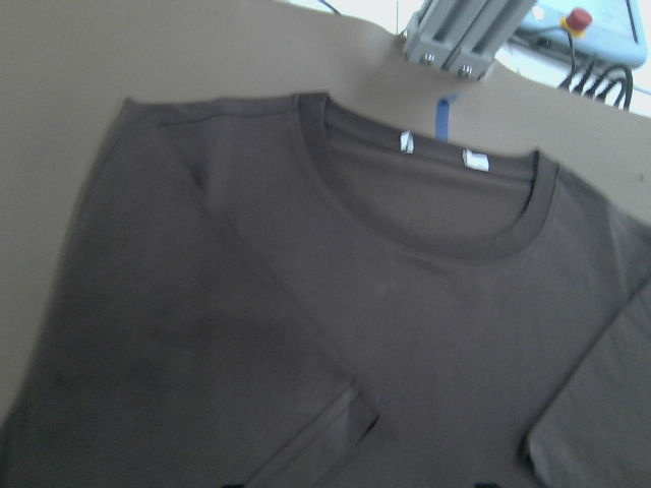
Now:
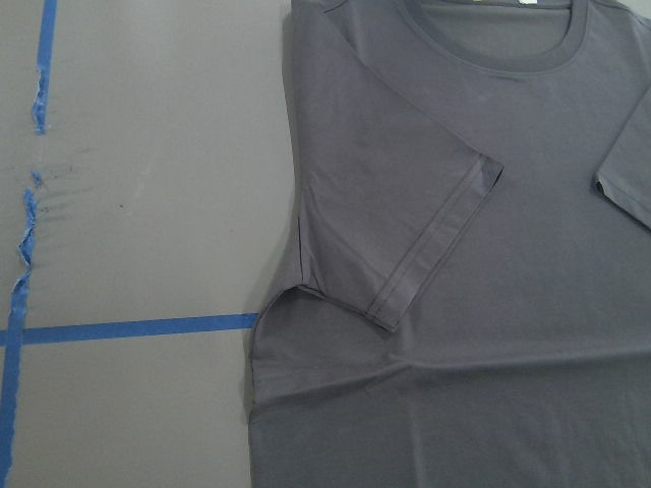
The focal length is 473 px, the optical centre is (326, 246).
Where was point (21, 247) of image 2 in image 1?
out of view
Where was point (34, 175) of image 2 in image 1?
out of view
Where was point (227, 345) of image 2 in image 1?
out of view
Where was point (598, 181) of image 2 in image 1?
[529, 450]
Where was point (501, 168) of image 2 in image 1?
[382, 409]
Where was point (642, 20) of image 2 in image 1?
[623, 218]
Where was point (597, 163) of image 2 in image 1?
[533, 416]
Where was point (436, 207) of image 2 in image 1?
[254, 469]
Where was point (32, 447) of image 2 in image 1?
out of view
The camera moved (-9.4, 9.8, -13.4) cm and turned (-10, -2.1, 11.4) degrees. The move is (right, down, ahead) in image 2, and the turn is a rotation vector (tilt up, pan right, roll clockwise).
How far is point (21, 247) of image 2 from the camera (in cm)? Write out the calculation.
Same point in image 1: out of view, so can't triangulate
Estimated depth ≈ 31.3 cm
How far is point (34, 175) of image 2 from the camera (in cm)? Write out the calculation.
Same point in image 1: out of view, so can't triangulate
Estimated depth ≈ 33.1 cm
